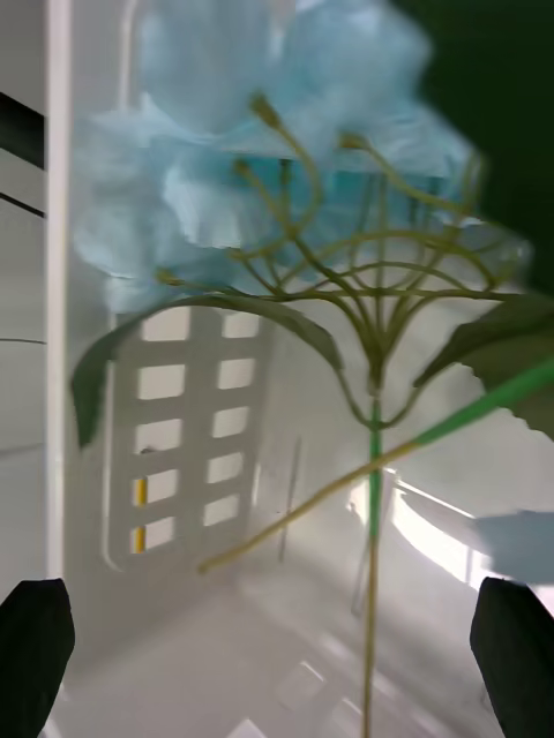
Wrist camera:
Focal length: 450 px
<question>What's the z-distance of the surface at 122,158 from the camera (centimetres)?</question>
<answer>13.6</answer>
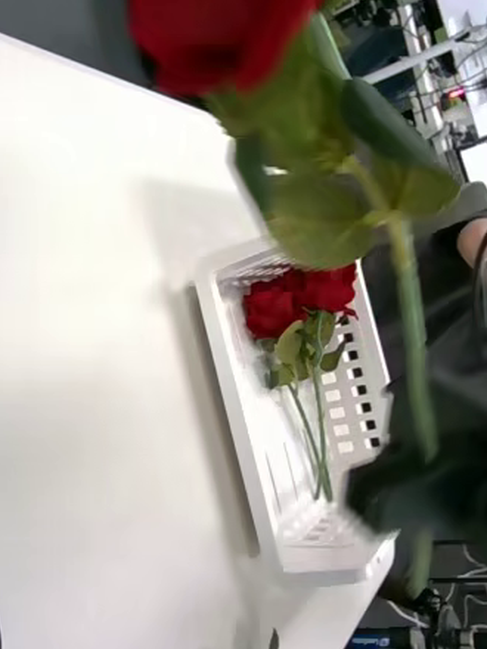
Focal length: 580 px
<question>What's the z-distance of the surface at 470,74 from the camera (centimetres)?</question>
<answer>238.4</answer>
